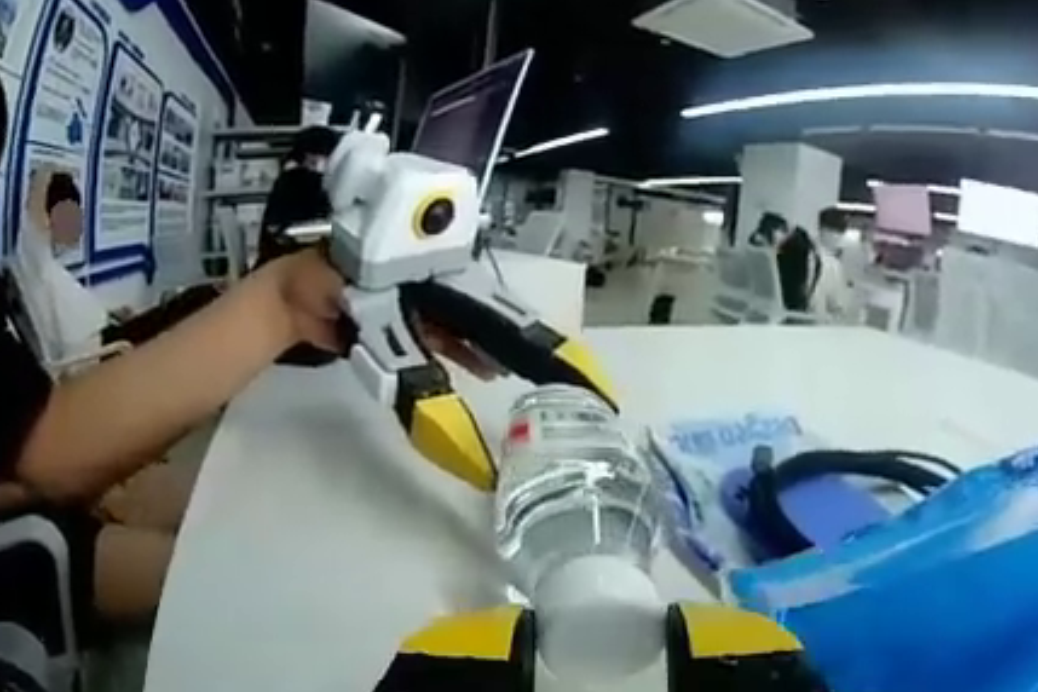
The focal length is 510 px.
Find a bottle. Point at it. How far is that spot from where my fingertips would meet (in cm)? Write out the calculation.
Where the fingertips would meet: pixel (639, 586), depth: about 12.8 cm
Bottle: pixel (579, 521), depth: about 14.3 cm
Forward = object depth - fingertip depth = 14.3 - 12.8 = 1.5 cm
Right of the fingertips: about -1.6 cm
Down from the fingertips: about -1.4 cm
Straight-line distance = sqrt(forward^2 + right^2 + down^2) = sqrt(1.5^2 + (-1.6)^2 + (-1.4)^2) = 2.6 cm
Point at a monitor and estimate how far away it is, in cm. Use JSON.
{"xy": [465, 117], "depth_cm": 67.7}
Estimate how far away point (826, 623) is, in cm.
9.1
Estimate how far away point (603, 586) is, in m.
0.118
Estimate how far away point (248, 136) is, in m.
3.605
